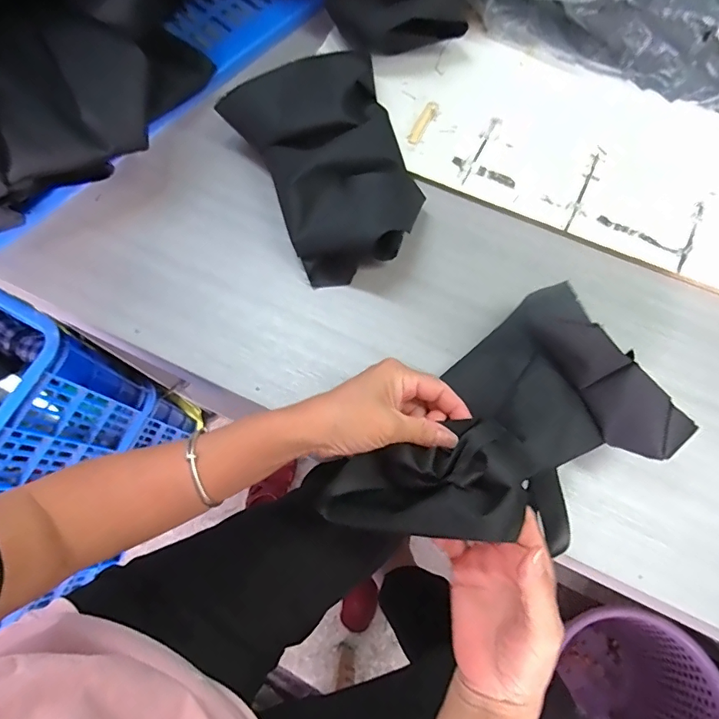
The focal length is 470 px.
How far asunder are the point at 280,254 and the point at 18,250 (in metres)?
0.27

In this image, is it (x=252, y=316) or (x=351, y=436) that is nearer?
(x=351, y=436)

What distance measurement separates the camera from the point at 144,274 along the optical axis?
0.46m

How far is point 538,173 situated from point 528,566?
38.9cm

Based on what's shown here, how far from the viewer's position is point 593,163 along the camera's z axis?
49.4 centimetres

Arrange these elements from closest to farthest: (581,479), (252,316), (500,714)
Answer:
(500,714), (581,479), (252,316)

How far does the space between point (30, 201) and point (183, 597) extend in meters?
0.41

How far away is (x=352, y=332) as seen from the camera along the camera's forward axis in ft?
1.49

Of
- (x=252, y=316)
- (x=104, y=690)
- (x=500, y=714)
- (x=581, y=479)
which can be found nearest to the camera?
(x=104, y=690)

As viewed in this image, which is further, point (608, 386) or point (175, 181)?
point (175, 181)

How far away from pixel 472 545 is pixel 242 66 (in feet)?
1.79

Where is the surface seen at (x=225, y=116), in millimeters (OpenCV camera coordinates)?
(-132, -240, 466)

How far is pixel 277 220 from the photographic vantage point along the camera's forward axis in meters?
0.48

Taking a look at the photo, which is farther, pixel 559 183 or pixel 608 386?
pixel 559 183

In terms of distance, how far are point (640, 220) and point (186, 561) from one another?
0.58m

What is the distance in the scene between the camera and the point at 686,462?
42.0cm

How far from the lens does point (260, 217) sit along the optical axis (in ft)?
1.59

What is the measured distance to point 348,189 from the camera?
0.45 meters

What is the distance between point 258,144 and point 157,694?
470 millimetres

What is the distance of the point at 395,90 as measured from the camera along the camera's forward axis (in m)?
0.53

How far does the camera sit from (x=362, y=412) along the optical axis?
1.168ft

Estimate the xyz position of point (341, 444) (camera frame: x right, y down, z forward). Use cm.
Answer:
(-1.4, 6.4, 35.7)

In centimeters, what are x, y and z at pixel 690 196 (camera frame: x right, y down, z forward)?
(34.0, -16.8, 48.6)
